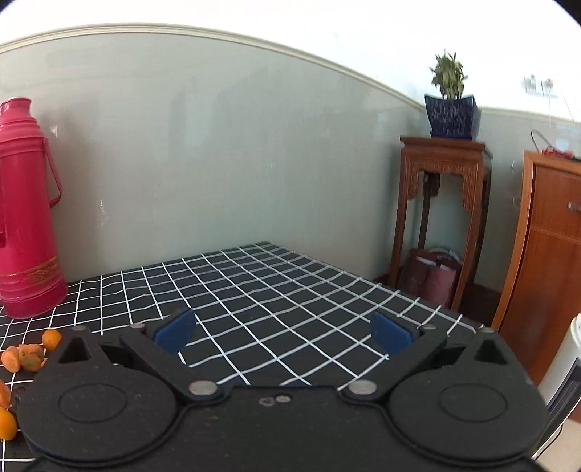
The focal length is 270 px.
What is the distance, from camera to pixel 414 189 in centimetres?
85.3

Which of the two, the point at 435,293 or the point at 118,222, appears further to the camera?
the point at 435,293

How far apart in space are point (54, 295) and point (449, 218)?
1364 mm

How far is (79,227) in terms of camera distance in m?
0.432

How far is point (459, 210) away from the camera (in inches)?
39.60

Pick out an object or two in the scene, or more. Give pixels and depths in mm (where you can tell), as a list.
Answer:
- thermos (25, 211)
- potted plant (450, 105): 693 mm
- wooden cabinet (545, 254)
- fruits (27, 354)
- wooden plant stand (474, 208): 683 mm

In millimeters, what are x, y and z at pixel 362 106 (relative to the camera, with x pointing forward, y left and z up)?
(832, -278, 496)

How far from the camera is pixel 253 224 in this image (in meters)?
0.683

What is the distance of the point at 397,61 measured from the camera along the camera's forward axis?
35.72 inches

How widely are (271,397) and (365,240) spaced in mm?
984

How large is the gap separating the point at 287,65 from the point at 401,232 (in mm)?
674

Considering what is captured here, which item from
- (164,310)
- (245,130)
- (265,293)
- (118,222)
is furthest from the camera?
(245,130)

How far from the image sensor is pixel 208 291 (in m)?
0.432

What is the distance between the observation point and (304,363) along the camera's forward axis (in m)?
0.269

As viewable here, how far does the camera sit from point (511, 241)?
84.0 centimetres

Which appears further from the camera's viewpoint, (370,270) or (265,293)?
(370,270)

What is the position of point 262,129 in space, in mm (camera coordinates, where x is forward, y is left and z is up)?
(636, 53, 297)

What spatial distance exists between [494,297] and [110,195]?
1.392 m
